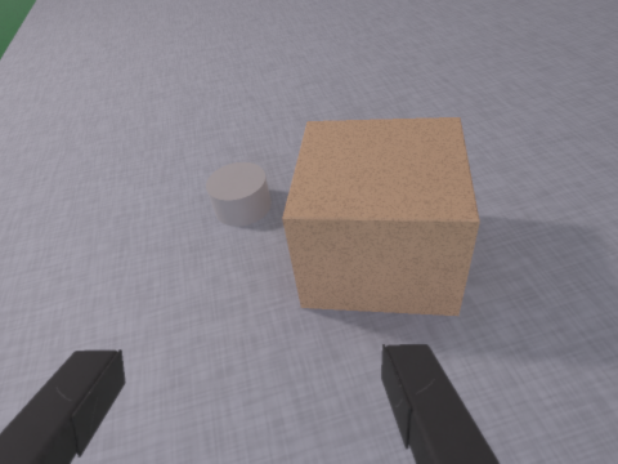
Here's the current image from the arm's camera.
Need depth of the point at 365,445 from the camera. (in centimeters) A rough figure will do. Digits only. 19
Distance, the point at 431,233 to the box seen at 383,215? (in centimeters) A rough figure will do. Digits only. 2
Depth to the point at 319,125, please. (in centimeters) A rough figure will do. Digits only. 24
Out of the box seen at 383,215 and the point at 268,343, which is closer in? box seen at 383,215
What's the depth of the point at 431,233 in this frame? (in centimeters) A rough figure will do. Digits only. 19
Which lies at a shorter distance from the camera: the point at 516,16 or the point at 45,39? point at 516,16
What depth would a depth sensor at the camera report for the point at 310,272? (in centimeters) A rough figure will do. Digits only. 22
